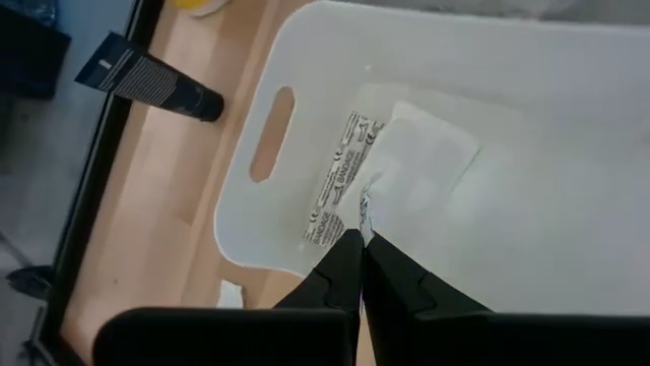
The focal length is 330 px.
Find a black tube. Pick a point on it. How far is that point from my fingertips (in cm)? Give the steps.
Where the fingertips would meet: at (358, 243), depth ≈ 11.0 cm
Black tube: at (123, 71), depth ≈ 22.3 cm
Ahead = object depth - fingertip depth = 22.3 - 11.0 = 11.3 cm
Right of the fingertips ≈ -15.0 cm
Down from the fingertips ≈ -9.7 cm
Straight-line distance = sqrt(ahead^2 + right^2 + down^2) = sqrt(11.3^2 + (-15.0)^2 + (-9.7)^2) = 21.1 cm
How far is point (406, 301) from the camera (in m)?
0.062
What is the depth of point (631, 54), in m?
0.109
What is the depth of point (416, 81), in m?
0.198
